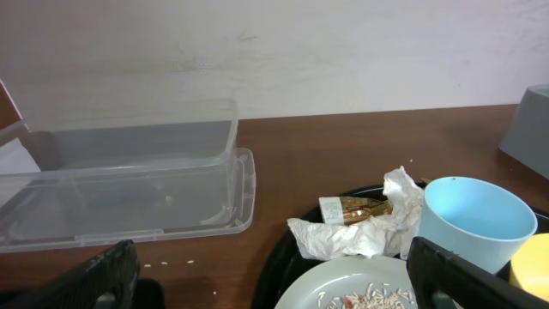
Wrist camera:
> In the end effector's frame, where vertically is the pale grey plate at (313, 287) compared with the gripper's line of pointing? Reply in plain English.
For the arm to point straight at the pale grey plate, its up/down shift in the gripper's own frame is 13.9cm down.
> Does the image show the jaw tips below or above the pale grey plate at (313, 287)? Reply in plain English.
The jaw tips appear above the pale grey plate at (313, 287) in the image.
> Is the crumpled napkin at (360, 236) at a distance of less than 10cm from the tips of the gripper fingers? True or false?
False.
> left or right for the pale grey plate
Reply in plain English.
The lateral correction needed for the pale grey plate is to the right.
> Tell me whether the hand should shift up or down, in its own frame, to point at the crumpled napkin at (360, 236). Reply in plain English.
In the gripper's own frame, the vertical direction toward the crumpled napkin at (360, 236) is down.
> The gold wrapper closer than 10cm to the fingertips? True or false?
False.
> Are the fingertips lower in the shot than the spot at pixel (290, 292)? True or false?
False.
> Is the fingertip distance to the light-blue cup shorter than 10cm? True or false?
False.
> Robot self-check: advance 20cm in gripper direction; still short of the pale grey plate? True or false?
False.
